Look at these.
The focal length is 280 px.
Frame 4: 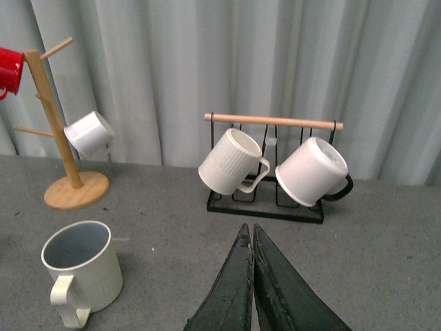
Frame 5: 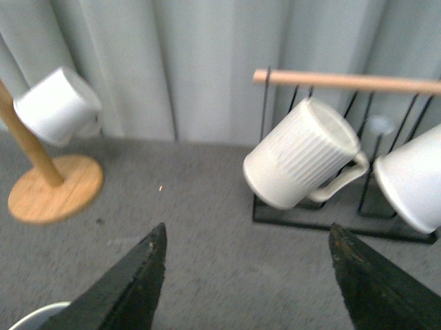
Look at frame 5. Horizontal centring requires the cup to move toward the left.
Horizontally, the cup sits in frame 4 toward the left.
